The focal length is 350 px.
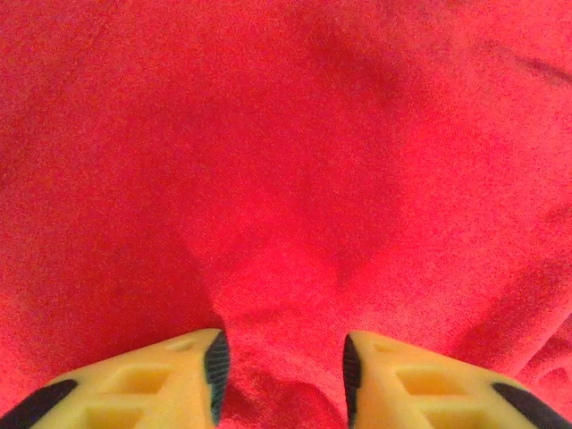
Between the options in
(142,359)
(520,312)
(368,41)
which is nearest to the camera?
(142,359)

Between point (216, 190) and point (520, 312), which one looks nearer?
point (216, 190)

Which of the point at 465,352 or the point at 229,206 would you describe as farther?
the point at 465,352

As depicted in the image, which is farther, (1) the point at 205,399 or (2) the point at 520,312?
(2) the point at 520,312

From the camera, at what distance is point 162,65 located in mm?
82

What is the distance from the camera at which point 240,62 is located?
8.7cm

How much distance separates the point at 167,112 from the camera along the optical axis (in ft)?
0.278

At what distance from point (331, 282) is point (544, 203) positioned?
7.8 cm

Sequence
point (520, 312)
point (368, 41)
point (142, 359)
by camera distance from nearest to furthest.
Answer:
point (142, 359)
point (368, 41)
point (520, 312)

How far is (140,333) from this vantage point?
0.302ft

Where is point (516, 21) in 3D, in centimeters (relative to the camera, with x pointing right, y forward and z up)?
(7.1, 10.5, 5.9)

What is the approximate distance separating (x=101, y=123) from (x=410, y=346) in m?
0.087

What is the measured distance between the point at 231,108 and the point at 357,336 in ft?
0.213

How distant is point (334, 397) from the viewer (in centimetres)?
11.1

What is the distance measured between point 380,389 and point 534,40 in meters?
0.115

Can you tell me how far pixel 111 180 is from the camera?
0.274ft

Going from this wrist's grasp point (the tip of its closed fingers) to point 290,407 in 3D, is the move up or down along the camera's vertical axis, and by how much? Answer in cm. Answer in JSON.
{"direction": "down", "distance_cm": 2.3}

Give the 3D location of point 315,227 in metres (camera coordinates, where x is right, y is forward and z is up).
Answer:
(0.010, 0.100, -0.003)

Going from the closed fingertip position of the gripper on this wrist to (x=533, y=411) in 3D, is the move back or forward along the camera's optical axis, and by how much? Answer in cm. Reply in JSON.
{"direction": "back", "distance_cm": 3.8}

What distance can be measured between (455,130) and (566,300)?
6.6 centimetres

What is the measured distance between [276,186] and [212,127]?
23 mm

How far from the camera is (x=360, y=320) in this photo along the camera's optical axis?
4.15 inches

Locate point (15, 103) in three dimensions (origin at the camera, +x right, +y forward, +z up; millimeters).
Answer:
(-57, 75, 25)

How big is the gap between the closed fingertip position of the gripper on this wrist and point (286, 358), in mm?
10

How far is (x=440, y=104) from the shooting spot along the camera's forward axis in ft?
0.334

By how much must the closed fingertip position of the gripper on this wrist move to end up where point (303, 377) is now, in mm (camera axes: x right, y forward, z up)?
(6, 13, -14)

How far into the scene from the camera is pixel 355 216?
101 mm
